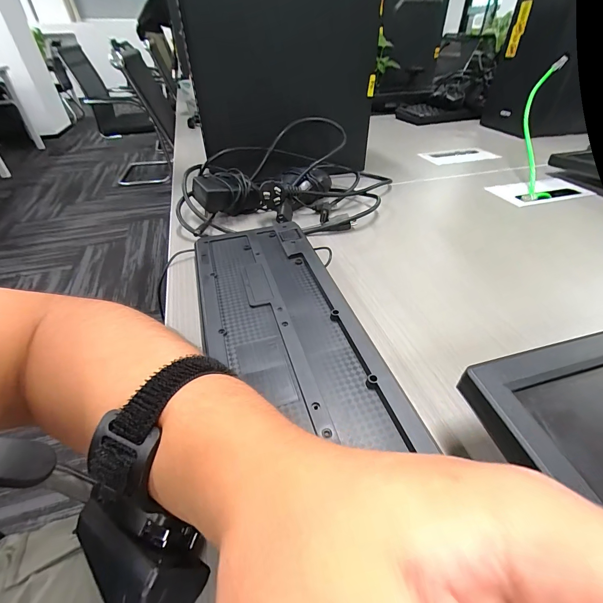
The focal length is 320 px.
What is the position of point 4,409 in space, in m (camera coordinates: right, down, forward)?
(-0.193, 0.070, 0.207)

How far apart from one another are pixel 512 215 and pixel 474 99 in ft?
2.185

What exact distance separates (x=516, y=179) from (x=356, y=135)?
29.6 cm

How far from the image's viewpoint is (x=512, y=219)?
47.0 cm

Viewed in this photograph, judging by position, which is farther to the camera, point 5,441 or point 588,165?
point 588,165

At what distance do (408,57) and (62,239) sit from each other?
2201mm

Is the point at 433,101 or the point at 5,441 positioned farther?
the point at 433,101

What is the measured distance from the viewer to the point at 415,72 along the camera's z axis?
1.263 metres

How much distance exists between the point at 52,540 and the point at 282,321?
0.308 m

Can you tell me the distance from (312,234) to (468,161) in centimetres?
48.6

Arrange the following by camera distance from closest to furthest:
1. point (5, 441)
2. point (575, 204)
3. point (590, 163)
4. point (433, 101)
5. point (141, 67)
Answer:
point (5, 441)
point (575, 204)
point (590, 163)
point (433, 101)
point (141, 67)

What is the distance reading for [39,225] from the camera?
207.0cm

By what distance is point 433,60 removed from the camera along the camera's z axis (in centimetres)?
133.1

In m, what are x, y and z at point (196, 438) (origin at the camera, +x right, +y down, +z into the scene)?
(-0.038, 0.050, 0.117)

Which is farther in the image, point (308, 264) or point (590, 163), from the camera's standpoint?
point (590, 163)

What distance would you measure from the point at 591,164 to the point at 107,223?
2.475m

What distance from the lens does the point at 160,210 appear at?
2370mm

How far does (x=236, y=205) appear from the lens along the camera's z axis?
45.2 cm

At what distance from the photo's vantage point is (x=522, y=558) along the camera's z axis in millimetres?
57

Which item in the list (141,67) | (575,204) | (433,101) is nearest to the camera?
(575,204)

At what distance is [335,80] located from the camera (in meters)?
0.499

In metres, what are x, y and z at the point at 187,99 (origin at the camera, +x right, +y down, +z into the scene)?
(-0.395, -0.701, 1.106)

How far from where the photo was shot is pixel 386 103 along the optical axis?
1040 mm
